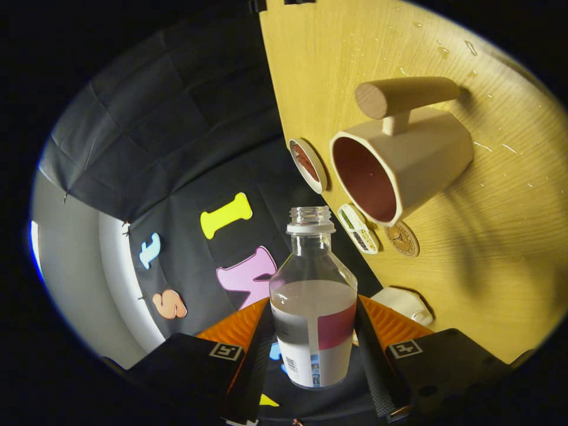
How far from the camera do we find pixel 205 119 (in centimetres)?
81.1

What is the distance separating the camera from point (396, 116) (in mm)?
77

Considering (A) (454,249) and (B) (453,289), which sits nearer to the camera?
(A) (454,249)

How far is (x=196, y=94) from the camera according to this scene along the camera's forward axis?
0.654 meters

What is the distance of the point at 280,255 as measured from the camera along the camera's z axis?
78.6 centimetres

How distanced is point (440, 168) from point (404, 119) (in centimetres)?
4.4

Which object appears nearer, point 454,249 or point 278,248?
point 454,249

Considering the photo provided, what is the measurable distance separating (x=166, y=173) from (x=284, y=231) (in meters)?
0.834

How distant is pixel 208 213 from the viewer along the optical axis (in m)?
0.984

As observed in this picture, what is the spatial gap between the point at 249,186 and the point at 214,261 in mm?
456

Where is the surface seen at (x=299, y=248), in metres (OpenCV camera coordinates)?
(0.010, 0.026, 0.121)

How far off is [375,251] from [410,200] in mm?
407

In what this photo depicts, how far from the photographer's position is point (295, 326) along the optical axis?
101 millimetres

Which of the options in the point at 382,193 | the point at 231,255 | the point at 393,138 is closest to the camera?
the point at 393,138

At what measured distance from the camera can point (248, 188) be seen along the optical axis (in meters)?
0.966

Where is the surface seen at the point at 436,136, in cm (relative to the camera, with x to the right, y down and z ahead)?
(9.5, -5.9, 8.7)

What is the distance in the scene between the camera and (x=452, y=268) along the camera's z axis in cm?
19.9

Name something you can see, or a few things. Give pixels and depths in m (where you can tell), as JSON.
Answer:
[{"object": "clear bottle", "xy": [313, 296]}, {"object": "round brown coaster", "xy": [403, 239], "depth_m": 0.307}, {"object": "round white-rimmed dish", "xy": [307, 165]}, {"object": "wooden peg handle", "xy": [406, 96], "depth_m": 0.061}, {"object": "cream cup", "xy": [400, 160], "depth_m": 0.086}, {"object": "wooden table", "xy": [513, 236]}]
